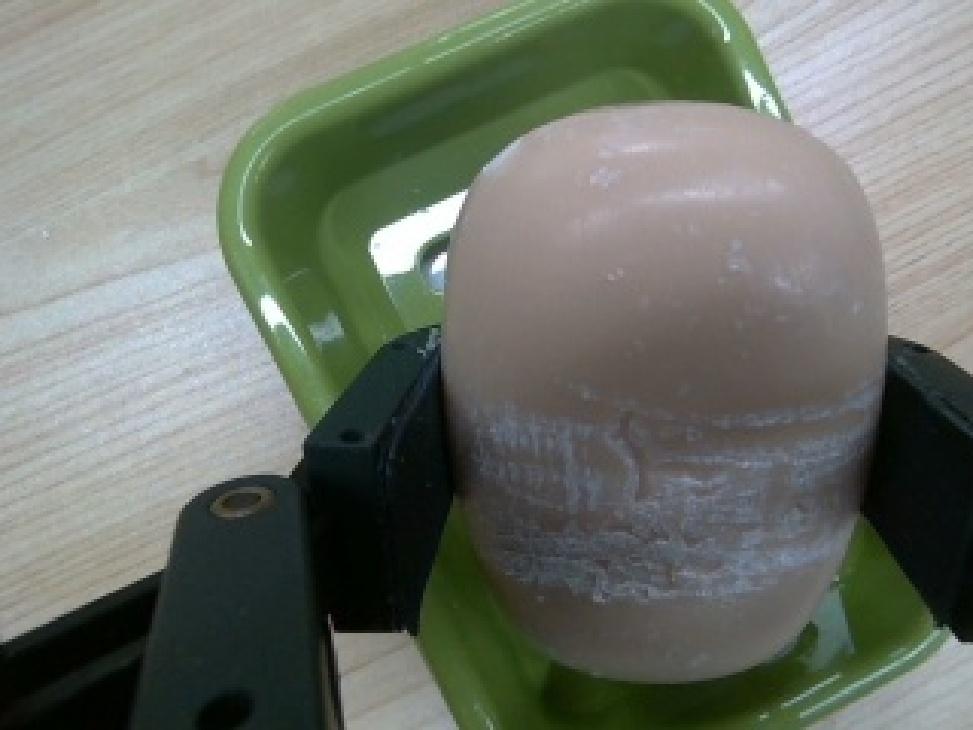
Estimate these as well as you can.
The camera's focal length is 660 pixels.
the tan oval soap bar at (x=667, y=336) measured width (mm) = 49
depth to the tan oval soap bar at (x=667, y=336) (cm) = 6.4
